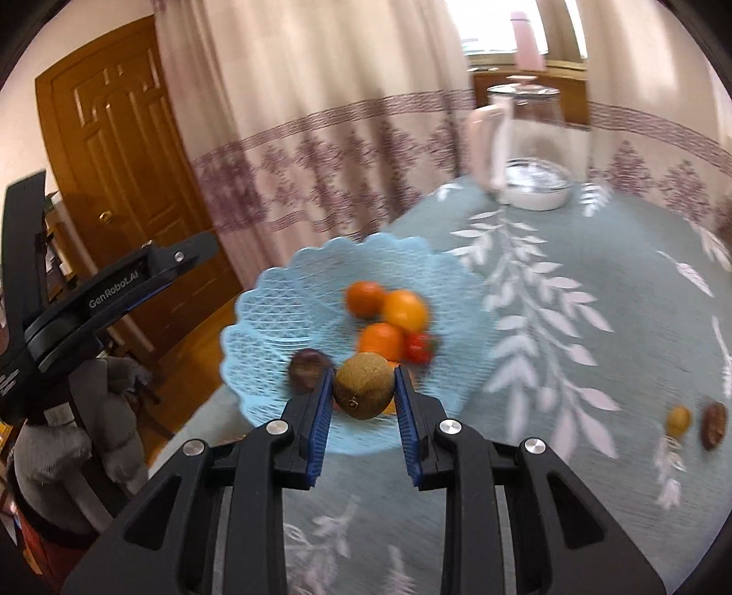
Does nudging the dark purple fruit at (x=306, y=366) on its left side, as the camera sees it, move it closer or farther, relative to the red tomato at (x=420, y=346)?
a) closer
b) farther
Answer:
a
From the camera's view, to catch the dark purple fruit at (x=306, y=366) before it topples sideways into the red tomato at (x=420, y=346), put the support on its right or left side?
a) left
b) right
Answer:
b
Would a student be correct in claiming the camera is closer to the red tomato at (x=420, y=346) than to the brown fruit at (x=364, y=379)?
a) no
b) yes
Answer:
a
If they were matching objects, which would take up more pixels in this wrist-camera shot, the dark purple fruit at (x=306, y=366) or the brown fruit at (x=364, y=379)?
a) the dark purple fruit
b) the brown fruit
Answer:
b
